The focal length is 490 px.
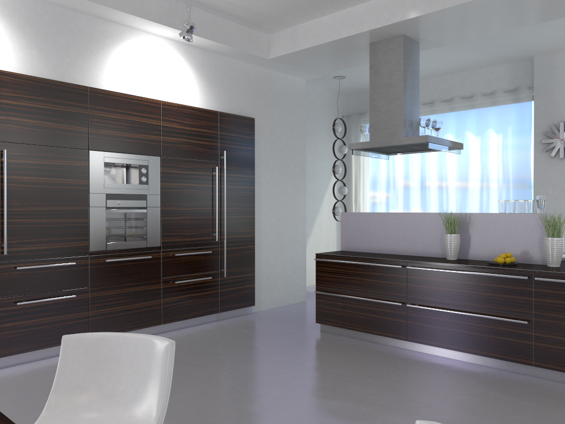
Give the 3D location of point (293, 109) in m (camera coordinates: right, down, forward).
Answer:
(0.16, -1.44, 6.90)

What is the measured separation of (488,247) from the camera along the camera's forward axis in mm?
4568

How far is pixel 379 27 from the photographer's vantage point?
503 cm

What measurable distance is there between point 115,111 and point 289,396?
125 inches

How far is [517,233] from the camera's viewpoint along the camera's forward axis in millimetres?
4390

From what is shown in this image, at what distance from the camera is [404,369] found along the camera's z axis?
4081 mm

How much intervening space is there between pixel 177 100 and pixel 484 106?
15.5ft

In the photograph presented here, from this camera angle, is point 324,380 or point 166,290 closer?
point 324,380

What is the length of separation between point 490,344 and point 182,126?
12.3 ft

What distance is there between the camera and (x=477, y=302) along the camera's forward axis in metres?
4.17

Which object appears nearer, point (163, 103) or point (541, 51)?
point (163, 103)

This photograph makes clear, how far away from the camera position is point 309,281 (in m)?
8.54

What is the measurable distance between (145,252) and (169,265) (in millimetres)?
338

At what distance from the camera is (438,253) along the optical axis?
4892 millimetres

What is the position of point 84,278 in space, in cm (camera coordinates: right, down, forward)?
(-186, 63, 461)

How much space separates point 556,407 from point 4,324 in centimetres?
427

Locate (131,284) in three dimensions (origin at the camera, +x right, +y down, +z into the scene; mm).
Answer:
(-1532, 737, 4967)

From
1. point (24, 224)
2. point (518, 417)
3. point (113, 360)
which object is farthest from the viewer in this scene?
point (24, 224)

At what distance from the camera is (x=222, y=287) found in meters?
5.86

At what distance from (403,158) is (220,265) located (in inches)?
161

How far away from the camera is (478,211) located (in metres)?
7.51

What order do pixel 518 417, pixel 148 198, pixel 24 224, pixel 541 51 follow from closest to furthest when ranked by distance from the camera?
pixel 518 417, pixel 24 224, pixel 148 198, pixel 541 51

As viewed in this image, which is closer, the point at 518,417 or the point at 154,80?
the point at 518,417
